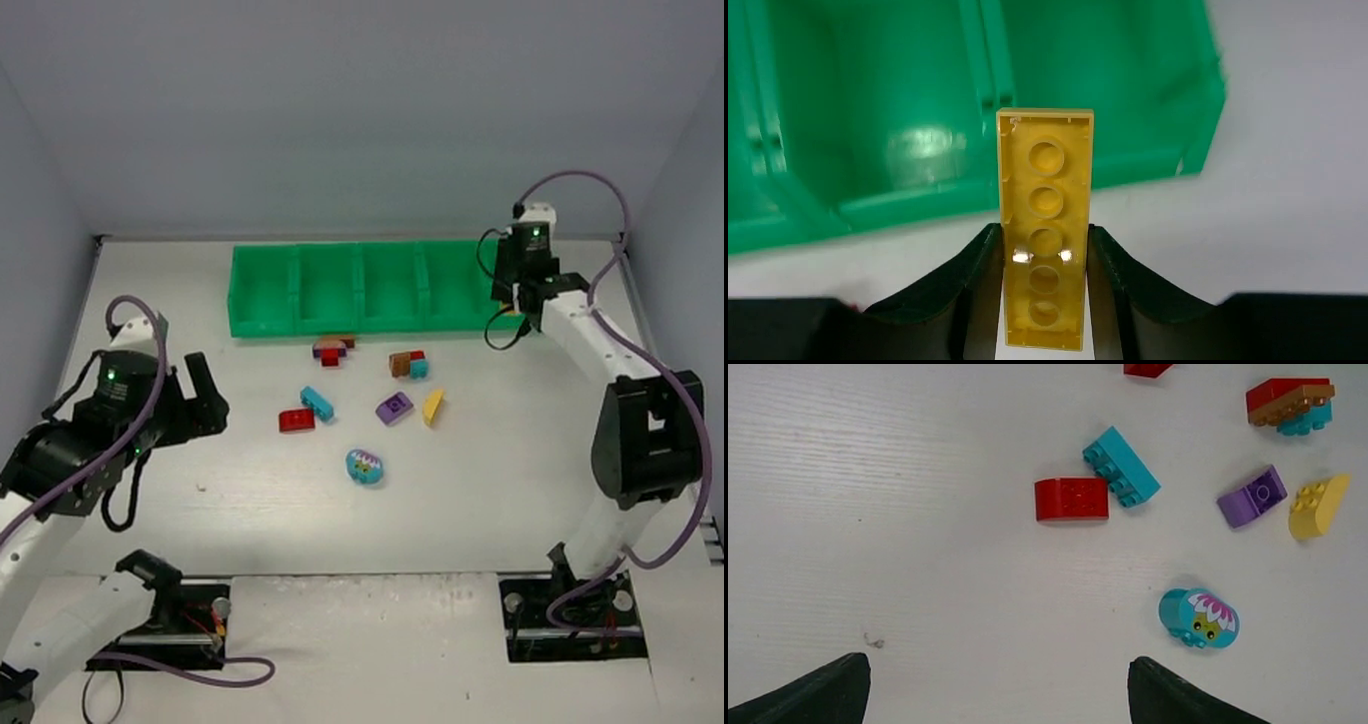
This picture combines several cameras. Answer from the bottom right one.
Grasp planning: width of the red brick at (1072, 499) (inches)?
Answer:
1.3 inches
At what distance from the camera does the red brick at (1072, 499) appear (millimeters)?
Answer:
378 millimeters, roughly.
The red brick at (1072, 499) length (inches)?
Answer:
2.4 inches end to end.
